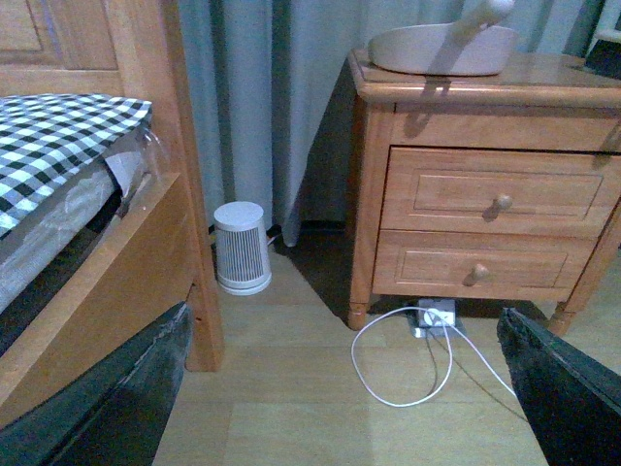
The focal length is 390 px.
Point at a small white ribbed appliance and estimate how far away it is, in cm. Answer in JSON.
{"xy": [242, 248], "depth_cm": 89.3}
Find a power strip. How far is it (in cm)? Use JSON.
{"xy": [436, 316], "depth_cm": 83.6}
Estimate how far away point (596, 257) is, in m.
0.679
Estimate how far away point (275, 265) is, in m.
1.073
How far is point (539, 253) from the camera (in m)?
0.689
